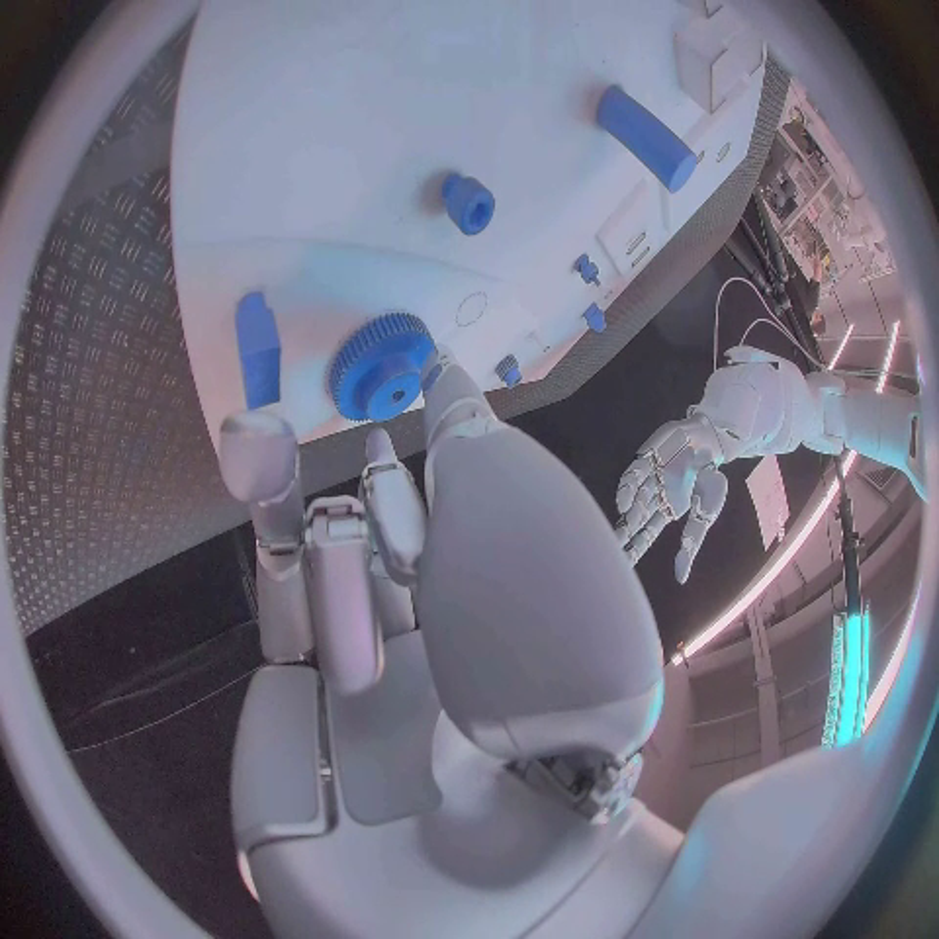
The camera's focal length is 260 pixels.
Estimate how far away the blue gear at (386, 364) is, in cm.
11.6
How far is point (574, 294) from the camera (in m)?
0.210
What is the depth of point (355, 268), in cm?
8.2
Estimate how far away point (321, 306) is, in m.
0.085
